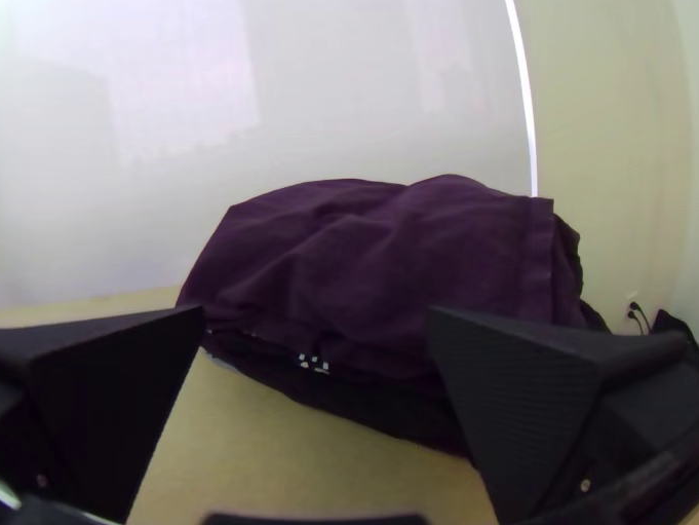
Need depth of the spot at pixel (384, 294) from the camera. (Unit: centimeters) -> 18.6 cm
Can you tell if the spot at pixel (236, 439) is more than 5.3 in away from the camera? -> yes
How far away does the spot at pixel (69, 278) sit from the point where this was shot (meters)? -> 0.610 m
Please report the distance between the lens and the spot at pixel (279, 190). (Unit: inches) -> 13.5 in
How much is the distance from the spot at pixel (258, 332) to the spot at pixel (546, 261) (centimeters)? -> 18.9 cm
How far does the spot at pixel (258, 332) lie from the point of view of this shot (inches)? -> 9.3 in
